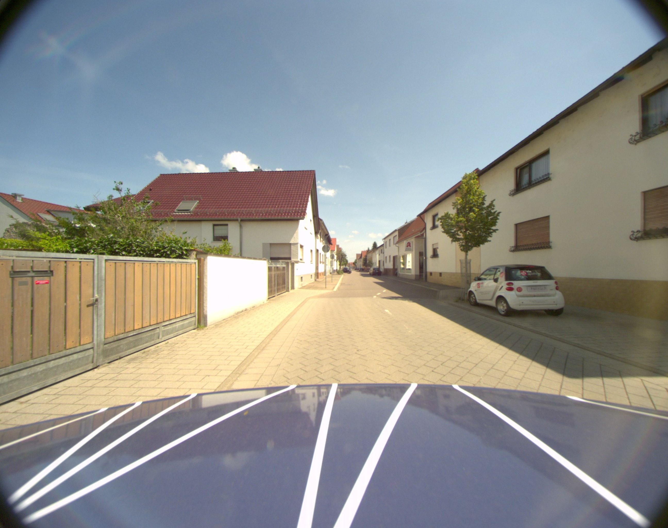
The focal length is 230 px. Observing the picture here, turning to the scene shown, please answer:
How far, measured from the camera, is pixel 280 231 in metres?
16.5

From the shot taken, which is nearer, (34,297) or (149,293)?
(34,297)

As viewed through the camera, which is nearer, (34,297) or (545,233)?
(34,297)

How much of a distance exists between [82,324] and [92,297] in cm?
39

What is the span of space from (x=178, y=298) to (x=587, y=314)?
11442 mm

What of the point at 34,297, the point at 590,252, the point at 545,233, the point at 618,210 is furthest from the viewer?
the point at 545,233

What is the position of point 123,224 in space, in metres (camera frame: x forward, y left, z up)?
(7.36, 6.64, 1.32)

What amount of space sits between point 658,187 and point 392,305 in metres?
7.87

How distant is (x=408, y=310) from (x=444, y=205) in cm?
1454

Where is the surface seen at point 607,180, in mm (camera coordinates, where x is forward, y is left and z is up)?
(7427, -8601, 2734)

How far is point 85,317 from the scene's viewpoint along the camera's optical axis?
3316 millimetres

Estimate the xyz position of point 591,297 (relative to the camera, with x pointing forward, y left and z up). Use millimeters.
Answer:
(7902, -8620, -1051)

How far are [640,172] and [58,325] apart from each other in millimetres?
13080

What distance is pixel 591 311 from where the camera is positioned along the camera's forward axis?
25.6 feet

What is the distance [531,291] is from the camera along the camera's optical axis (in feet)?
21.6

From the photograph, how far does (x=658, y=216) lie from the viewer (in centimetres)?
631

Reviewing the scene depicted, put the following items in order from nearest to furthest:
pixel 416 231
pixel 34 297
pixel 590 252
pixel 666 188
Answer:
pixel 34 297
pixel 666 188
pixel 590 252
pixel 416 231

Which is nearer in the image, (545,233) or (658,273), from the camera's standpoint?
(658,273)

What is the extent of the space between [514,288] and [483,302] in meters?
1.54

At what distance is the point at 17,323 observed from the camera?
8.66ft

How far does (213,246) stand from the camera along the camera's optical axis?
1661 cm

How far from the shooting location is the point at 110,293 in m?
3.66

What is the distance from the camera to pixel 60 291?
303cm
